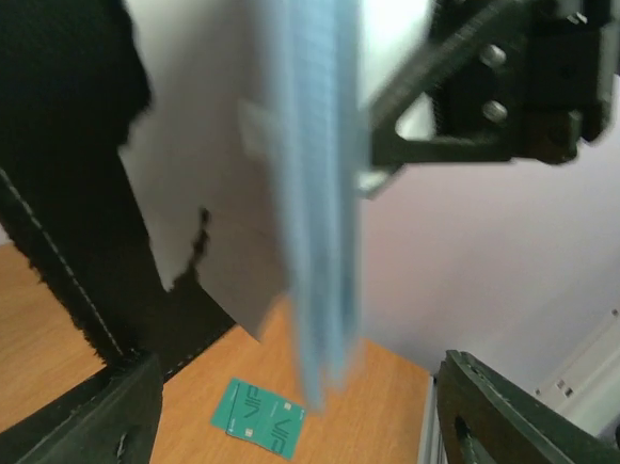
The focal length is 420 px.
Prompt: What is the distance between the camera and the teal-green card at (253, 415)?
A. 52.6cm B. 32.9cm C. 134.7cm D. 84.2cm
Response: A. 52.6cm

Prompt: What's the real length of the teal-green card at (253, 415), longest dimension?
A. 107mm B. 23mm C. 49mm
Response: A. 107mm

